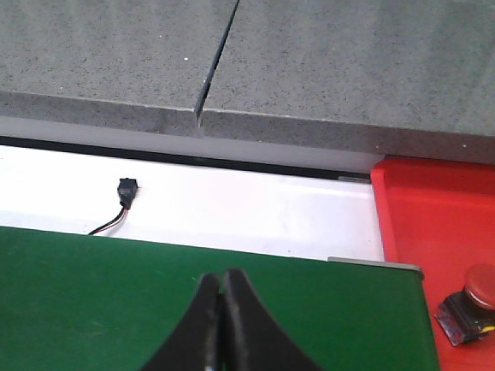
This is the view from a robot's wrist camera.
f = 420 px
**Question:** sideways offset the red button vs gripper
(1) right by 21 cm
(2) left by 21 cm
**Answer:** 1

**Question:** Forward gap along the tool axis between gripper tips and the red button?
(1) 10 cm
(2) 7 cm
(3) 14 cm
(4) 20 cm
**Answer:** 4

